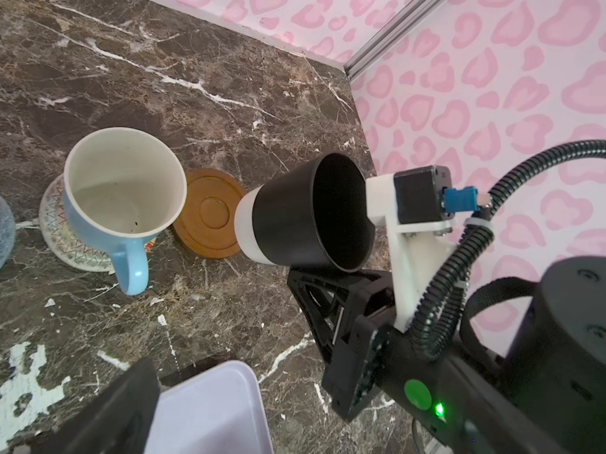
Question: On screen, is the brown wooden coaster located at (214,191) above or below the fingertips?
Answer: Above

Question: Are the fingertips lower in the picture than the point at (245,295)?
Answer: Yes

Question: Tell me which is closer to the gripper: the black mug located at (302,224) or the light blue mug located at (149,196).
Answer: The black mug

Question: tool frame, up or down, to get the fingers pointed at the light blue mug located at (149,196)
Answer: Down

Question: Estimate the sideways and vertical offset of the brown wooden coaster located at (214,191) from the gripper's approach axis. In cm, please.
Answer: Left 10.0 centimetres; down 6.8 centimetres

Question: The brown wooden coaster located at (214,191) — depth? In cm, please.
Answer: 38.0 centimetres

